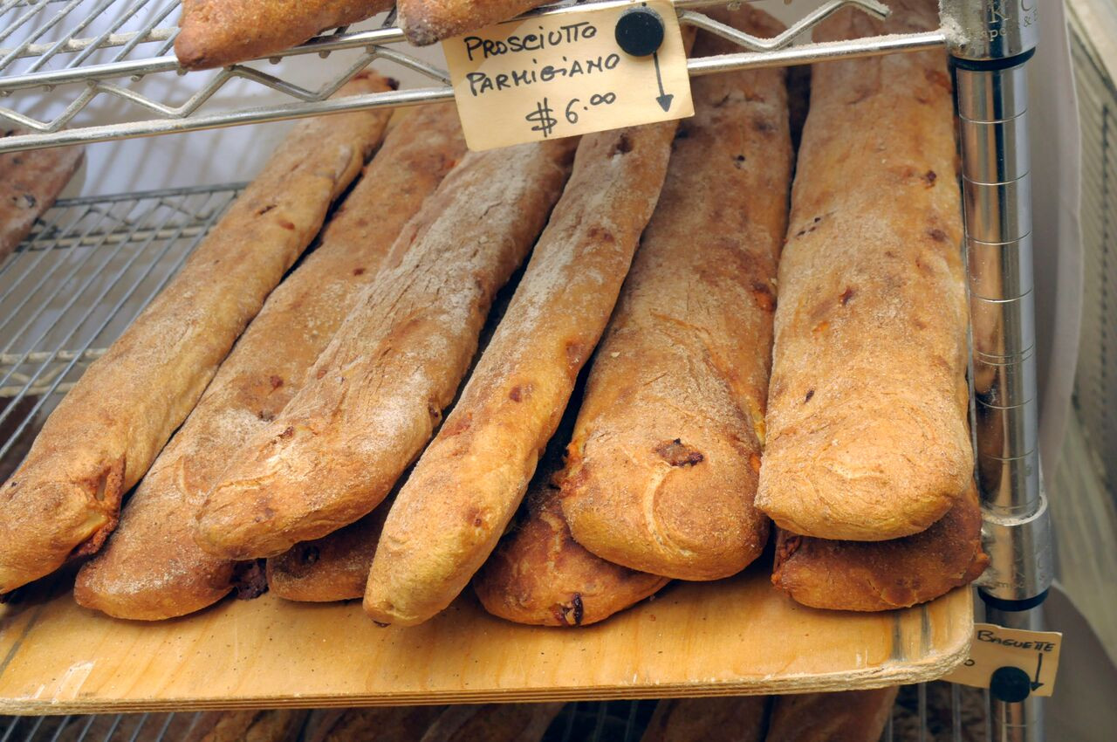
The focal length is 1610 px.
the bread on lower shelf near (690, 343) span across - 93 mm
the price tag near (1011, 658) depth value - 955 mm
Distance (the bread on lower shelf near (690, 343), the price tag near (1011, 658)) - 268 mm
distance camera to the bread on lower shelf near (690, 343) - 942 mm
